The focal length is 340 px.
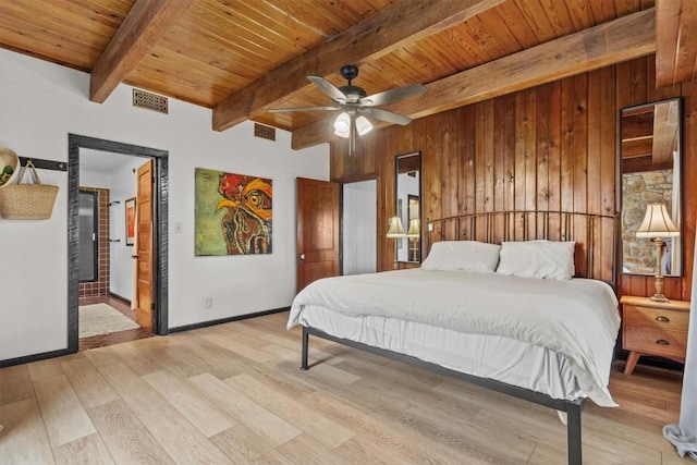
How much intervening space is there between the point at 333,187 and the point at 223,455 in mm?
4461

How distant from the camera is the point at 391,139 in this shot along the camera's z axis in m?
5.11

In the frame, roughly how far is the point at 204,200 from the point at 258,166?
98 centimetres

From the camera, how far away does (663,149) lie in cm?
311

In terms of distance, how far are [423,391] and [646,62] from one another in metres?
3.55

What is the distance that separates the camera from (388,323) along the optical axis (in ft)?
8.14

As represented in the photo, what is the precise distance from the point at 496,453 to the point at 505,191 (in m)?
2.94

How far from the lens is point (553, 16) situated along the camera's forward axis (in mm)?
2688

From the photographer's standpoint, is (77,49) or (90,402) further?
(77,49)

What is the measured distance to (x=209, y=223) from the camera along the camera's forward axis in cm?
447

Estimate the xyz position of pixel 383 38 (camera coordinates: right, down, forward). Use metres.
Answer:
(0.27, -1.46, 2.60)

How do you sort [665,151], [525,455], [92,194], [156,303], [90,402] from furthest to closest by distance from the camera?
[92,194] > [156,303] > [665,151] > [90,402] > [525,455]

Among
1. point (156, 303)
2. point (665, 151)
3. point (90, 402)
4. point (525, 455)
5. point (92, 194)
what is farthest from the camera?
point (92, 194)

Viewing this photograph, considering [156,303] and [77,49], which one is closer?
[77,49]

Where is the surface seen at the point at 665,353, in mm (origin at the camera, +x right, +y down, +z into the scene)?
(2542, 968, 2760)

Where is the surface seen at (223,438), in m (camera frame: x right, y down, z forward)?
(-0.72, 1.18, 1.98)

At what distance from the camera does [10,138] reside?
3.10 m

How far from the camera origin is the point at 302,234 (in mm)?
5402

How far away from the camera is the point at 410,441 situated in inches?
77.2

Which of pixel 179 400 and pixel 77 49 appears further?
pixel 77 49

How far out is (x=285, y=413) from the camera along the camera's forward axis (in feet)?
7.41

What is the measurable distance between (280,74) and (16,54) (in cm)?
236

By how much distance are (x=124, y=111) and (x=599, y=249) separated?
519cm
